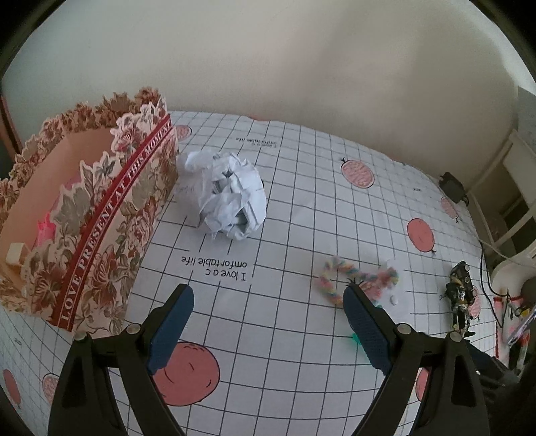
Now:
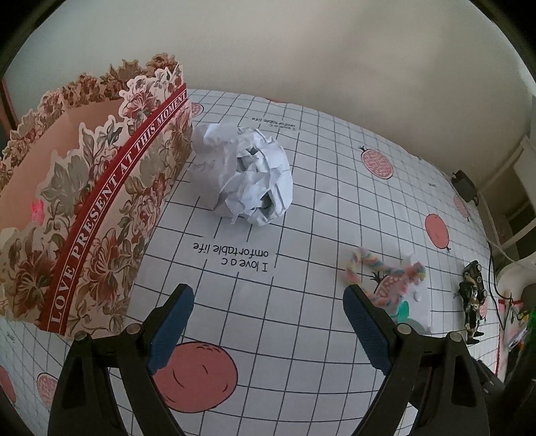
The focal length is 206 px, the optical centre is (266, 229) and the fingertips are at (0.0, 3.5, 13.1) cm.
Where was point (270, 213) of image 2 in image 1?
[246, 228]
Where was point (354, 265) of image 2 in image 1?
[326, 272]
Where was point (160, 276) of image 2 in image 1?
[153, 285]
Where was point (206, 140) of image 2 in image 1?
[187, 167]
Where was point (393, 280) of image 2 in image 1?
[370, 286]
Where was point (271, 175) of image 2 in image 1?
[242, 196]
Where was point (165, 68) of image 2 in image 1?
[149, 103]
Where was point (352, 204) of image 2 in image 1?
[329, 215]
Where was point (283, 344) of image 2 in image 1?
[261, 345]
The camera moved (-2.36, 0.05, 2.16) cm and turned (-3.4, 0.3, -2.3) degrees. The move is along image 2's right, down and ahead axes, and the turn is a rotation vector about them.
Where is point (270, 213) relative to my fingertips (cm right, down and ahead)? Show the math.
In image 1: (246, 228)
Lens distortion: small
Without the rotation = (246, 228) rotated by (3.4, -0.3, 2.3) degrees = (245, 215)
Parallax in x = 245 - 270 = -25 px
Pixels from centre = 245 - 266 = -21 px
Depth = (focal length * move right - pixels from centre * move ahead) / parallax = (206 * (-2.36) - (-21) * 2.16) / (-25) = (-486.16 - (-45.36)) / (-25) = -440.8 / (-25) = 17.6 cm
Right of the camera = (x - centre x) * depth / focal length = (270 - 266) * 17.6 / 206 = 0.3 cm
Down from the camera = (y - centre y) * depth / focal length = (213 - 229) * 17.6 / 206 = -1.4 cm
Offset = (right, down, depth) - fingertips = (0.3, -1.4, 17.6) - (0.0, 3.5, 13.1) = (0.3, -4.9, 4.5) cm
Is that point where the fingertips would close? no
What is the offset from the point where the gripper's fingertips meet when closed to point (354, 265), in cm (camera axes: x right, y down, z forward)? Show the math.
In image 1: (326, 272)
Lens distortion: too large to triangulate
Depth by eye ~ 18.3 cm
Right of the camera ~ 8.4 cm
Down from the camera ~ 3.4 cm
Offset = (right, down, depth) - fingertips = (8.4, 3.4, 18.3) - (0.0, 3.5, 13.1) = (8.4, -0.1, 5.2) cm
Is that point where the fingertips would close? no
